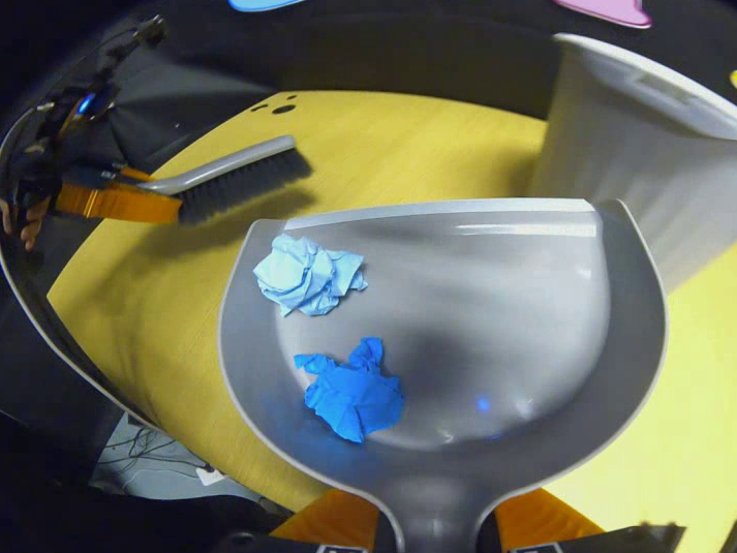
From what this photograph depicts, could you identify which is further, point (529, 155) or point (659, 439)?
point (529, 155)

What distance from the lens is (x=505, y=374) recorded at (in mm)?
135

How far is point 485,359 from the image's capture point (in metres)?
0.142

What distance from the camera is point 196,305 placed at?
27.0 cm

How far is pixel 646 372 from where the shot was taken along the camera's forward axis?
0.089 meters

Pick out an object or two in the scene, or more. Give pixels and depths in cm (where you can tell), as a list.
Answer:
- bright blue wad (354, 396): 14.3 cm
- broom (229, 183)
- pale blue paper wad (309, 274): 17.1 cm
- garbage bin (674, 161)
- grey dustpan (488, 301): 15.4 cm

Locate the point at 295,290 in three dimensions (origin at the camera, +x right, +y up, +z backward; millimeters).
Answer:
(-39, -8, -170)

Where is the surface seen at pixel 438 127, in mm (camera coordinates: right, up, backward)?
(85, 236, -408)

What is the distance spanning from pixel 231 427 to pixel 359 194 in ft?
0.855

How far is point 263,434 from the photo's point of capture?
10.9 cm

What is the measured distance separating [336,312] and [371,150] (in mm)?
290

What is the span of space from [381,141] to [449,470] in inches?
16.04

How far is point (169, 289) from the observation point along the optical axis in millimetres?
290

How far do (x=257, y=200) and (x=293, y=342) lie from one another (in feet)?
0.802

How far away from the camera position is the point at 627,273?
12.8cm

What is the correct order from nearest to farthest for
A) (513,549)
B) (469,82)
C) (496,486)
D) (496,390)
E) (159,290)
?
(513,549), (496,486), (496,390), (159,290), (469,82)

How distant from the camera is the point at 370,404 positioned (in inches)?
5.51

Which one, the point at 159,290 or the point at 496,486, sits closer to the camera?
the point at 496,486
